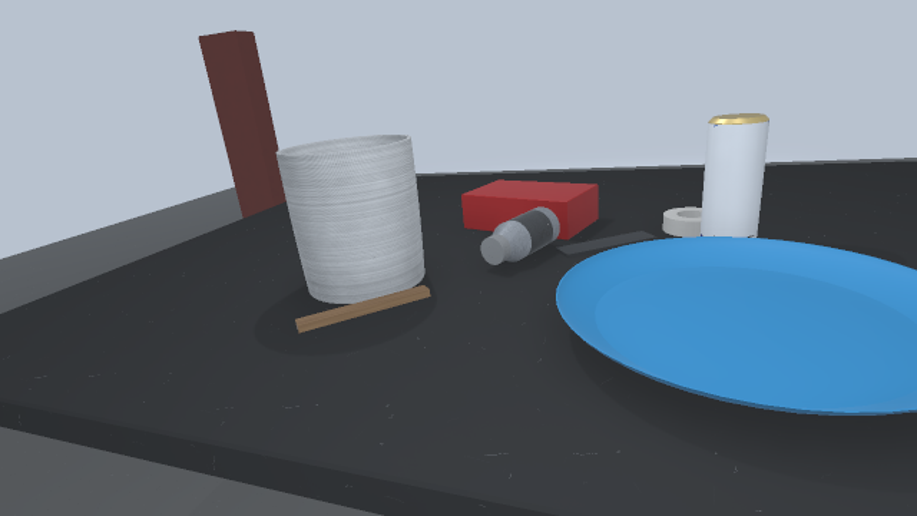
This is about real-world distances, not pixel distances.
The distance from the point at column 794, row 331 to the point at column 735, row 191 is 18.7 centimeters.
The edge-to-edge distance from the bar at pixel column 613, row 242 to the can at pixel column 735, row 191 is 4.5 centimeters.
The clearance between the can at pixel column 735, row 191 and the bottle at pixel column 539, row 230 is 14.9 centimeters.
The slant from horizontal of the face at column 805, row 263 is 31 deg.
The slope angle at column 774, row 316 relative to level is 0 deg.
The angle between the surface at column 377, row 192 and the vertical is 1 deg.
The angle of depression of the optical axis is 20 deg.
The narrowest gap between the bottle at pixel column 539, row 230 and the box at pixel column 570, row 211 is 1.7 centimeters.
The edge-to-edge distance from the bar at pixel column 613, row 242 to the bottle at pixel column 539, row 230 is 1.0 centimeters.
